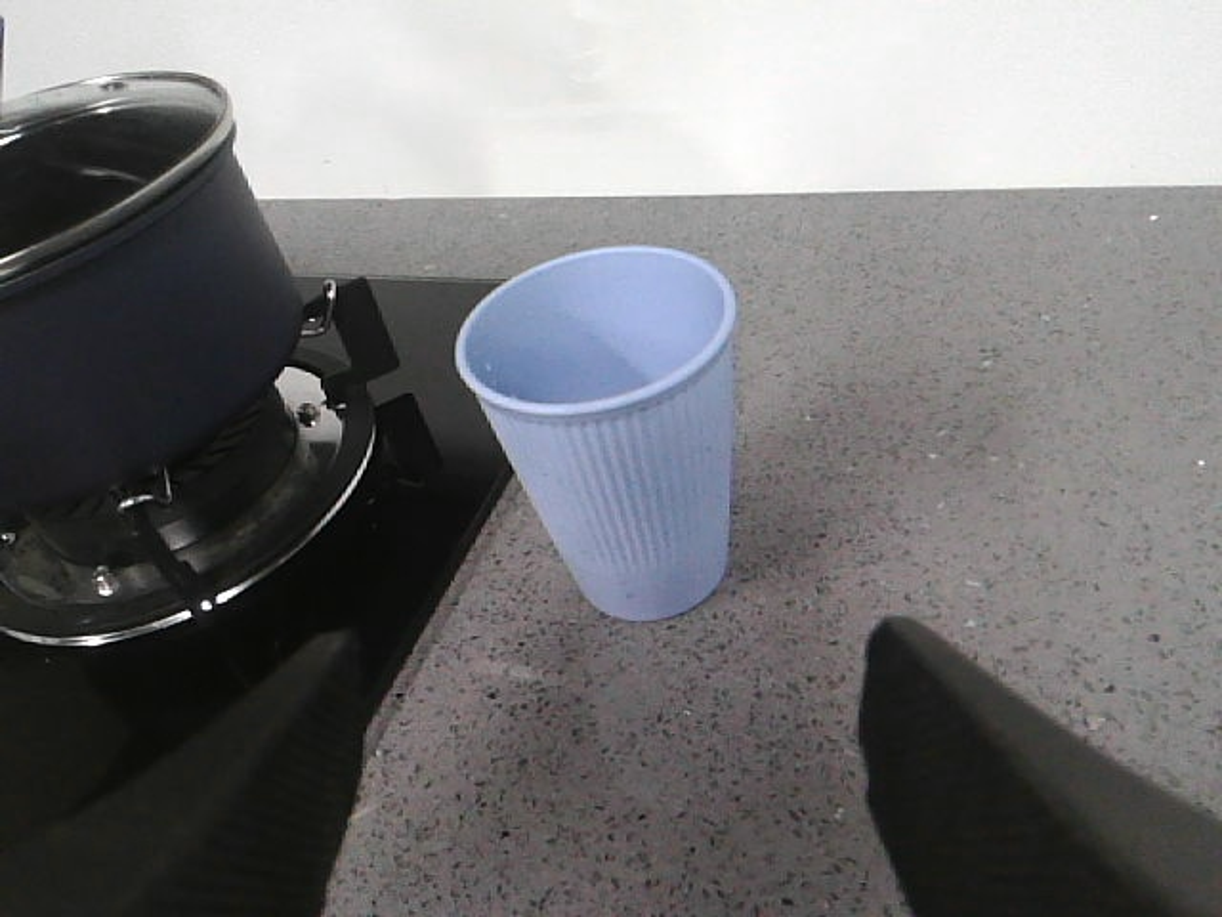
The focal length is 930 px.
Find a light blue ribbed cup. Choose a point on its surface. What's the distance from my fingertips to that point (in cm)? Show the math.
Where the fingertips would meet: pixel (623, 693), depth ≈ 11.7 cm
Light blue ribbed cup: pixel (611, 428), depth ≈ 24.5 cm
Ahead = object depth - fingertip depth = 24.5 - 11.7 = 12.8 cm
Right of the fingertips ≈ -0.2 cm
Down from the fingertips ≈ -3.4 cm
Distance = √(ahead² + right² + down²) = √(12.8² + (-0.2)² + (-3.4)²) = 13.2 cm
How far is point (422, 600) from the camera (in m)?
0.340
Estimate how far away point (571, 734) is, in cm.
29.4
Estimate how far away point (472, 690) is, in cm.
31.3
